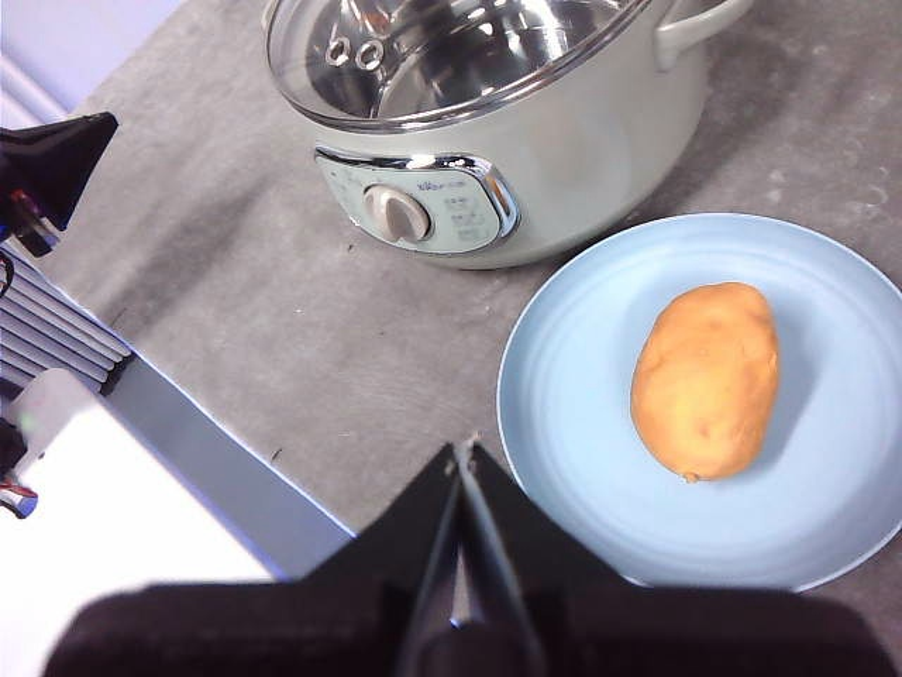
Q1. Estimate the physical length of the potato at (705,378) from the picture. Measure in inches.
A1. 3.5 inches

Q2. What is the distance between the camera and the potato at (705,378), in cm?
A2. 26.9 centimeters

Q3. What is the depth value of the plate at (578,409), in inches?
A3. 13.4 inches

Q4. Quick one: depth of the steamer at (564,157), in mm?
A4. 317 millimeters

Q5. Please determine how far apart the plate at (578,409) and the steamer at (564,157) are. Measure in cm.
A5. 13.2 centimeters

